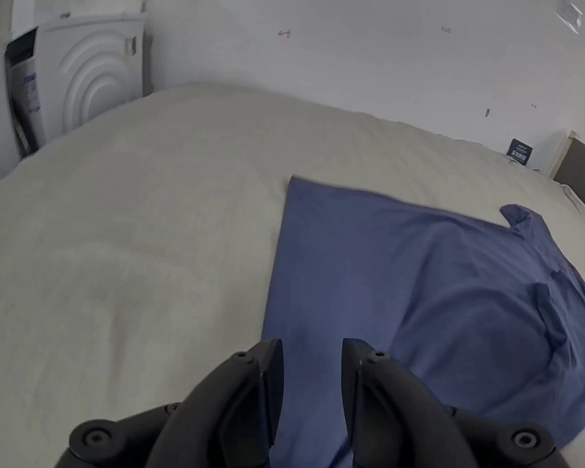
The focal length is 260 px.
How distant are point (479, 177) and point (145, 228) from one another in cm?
79.2

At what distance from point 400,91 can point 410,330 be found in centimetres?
102.0

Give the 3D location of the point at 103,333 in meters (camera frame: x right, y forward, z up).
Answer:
(-0.173, 0.181, -0.090)

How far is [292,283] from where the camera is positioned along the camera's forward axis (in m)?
0.256

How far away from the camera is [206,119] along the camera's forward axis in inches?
22.42

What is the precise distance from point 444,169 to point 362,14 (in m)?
0.717

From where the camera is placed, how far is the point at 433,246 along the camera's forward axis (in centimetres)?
31.8

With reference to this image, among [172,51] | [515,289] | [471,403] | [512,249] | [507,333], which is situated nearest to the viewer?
[471,403]

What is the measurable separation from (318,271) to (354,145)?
0.405m

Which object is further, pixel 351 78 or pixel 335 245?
pixel 351 78

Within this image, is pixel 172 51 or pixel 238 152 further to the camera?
pixel 172 51

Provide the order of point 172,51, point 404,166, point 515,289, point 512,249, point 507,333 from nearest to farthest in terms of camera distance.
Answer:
point 507,333, point 515,289, point 512,249, point 404,166, point 172,51

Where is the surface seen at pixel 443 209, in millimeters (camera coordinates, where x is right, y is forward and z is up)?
(274, 408, 45)

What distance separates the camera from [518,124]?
850 mm

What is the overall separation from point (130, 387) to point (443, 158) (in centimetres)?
82.4

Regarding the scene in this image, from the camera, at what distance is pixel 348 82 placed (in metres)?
0.910

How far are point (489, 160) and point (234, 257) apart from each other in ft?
3.341

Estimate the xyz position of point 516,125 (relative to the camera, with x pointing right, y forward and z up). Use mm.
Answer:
(1101, 858, 544)

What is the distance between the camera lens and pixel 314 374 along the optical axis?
190 millimetres

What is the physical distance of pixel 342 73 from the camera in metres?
0.891

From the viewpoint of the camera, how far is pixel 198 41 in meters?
0.850

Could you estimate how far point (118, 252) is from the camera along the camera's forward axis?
249mm

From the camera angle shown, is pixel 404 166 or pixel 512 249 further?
pixel 404 166
